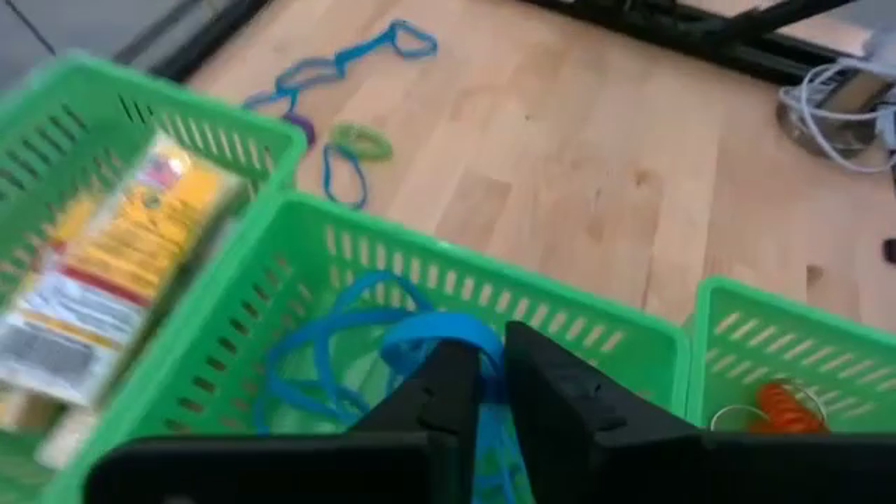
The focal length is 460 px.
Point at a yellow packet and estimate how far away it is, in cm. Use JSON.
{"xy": [76, 321], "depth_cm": 13.3}
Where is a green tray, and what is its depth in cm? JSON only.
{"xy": [81, 116], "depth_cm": 19.5}
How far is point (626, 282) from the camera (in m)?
0.389
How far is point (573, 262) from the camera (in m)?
0.393
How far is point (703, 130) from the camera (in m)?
0.484
